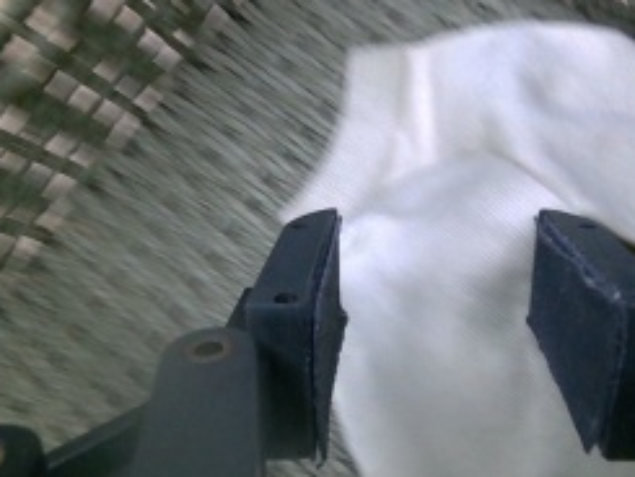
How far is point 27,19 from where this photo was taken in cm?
15.8

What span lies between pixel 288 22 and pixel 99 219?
0.311ft

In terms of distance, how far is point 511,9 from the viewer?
0.558ft

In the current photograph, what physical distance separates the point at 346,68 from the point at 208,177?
0.058m

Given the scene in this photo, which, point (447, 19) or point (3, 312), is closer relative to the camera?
point (447, 19)

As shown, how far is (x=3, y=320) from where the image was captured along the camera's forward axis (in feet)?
0.682

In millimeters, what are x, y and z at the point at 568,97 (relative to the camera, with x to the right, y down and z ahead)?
(64, -36, 136)

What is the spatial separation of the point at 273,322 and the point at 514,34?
12.3cm

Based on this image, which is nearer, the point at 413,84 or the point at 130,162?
the point at 413,84

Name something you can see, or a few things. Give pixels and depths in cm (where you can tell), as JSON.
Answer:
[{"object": "sock", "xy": [511, 115]}, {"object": "basket weave", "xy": [34, 143], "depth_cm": 18.2}]

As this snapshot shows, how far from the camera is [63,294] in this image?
202 millimetres

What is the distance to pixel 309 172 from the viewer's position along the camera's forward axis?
181 millimetres

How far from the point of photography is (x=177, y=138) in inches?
7.92

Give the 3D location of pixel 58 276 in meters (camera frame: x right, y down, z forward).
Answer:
(-0.087, 0.013, 0.204)

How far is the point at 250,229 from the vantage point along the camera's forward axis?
183 mm

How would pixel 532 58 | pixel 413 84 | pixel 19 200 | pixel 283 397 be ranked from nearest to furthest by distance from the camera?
pixel 283 397 → pixel 532 58 → pixel 413 84 → pixel 19 200

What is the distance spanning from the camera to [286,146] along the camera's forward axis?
186 mm

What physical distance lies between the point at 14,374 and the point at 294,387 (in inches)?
6.41
